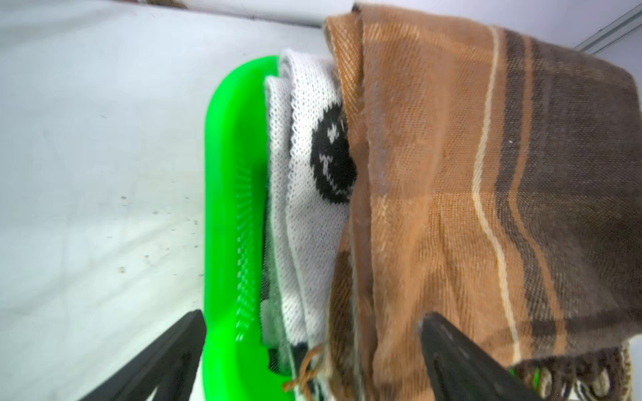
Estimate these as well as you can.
Find the depth of pixel (144,321).

around 19.5 centimetres

Find the depth of pixel (331,302).

around 12.8 centimetres

Find the depth of pixel (112,143).

around 22.0 centimetres

Find the depth of pixel (143,229).

around 21.1 centimetres

Find the depth of pixel (121,307).

around 19.3 centimetres

Find the depth of pixel (57,13).

around 23.3 centimetres

Is the gap between the camera and pixel (525,106) smaller than 30 centimetres?

yes

What is the direct line distance between pixel (143,229) and pixel (57,13)?

around 23.6 centimetres

